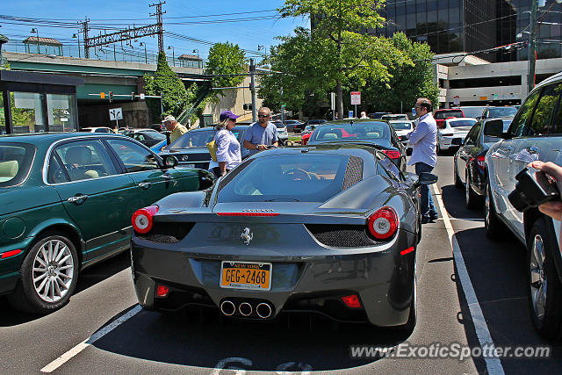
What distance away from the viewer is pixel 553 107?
438 cm

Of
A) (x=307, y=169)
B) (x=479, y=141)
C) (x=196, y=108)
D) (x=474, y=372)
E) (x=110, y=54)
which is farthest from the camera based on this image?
(x=196, y=108)

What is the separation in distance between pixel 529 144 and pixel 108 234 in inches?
165

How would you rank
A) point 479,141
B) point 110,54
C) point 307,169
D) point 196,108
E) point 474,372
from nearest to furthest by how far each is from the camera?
point 474,372, point 307,169, point 479,141, point 110,54, point 196,108

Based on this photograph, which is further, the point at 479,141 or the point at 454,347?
the point at 479,141

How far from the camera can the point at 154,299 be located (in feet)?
11.8

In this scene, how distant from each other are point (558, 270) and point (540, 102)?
236 cm

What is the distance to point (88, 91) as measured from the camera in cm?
5306

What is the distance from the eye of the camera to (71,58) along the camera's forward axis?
50.9 m

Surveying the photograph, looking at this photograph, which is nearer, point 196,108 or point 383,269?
point 383,269

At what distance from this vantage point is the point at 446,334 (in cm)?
375

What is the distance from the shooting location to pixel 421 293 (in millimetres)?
4668

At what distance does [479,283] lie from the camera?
489 cm

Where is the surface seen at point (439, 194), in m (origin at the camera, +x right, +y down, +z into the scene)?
(3.36, 0.15, 10.65)

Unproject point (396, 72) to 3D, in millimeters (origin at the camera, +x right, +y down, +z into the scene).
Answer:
(13160, -13110, 57219)

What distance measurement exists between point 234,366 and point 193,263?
2.39 ft

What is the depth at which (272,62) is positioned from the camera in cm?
4131

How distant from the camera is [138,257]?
11.9ft

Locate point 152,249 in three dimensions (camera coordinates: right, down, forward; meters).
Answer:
(-0.91, 0.44, 3.54)

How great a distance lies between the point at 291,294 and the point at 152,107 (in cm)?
6207

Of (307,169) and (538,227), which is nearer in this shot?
(538,227)

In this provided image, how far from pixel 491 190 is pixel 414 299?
3071 millimetres

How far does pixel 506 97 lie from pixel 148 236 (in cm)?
7981
